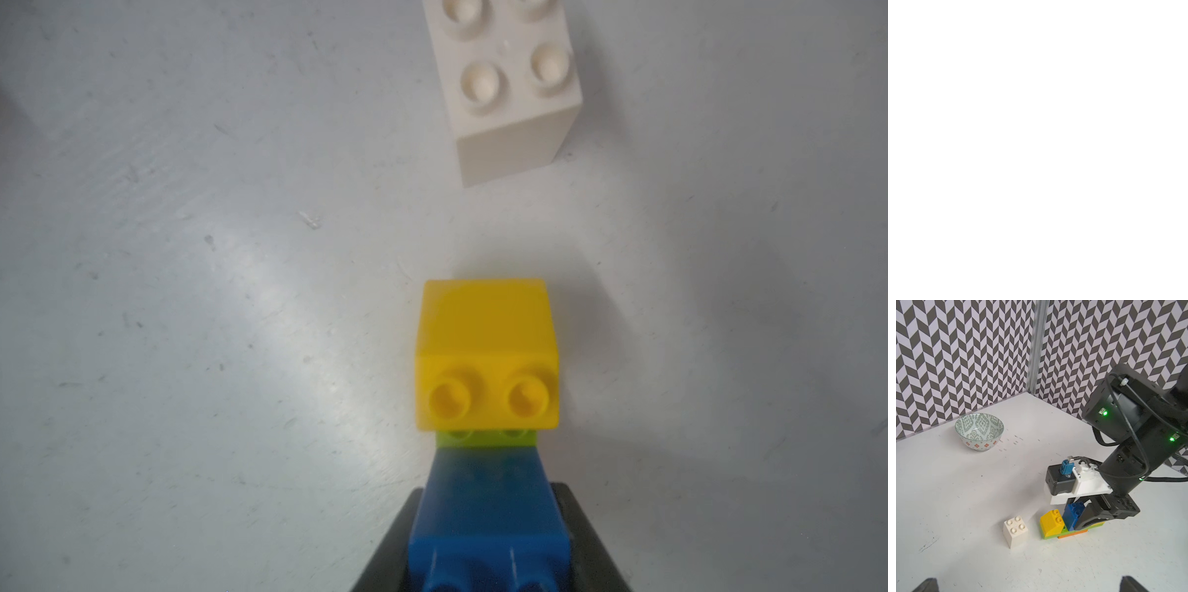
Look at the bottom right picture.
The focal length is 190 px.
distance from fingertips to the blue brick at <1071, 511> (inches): 9.4
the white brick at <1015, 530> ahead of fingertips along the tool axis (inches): 6.7
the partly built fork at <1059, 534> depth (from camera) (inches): 13.3
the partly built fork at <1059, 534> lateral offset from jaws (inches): right: 3.0
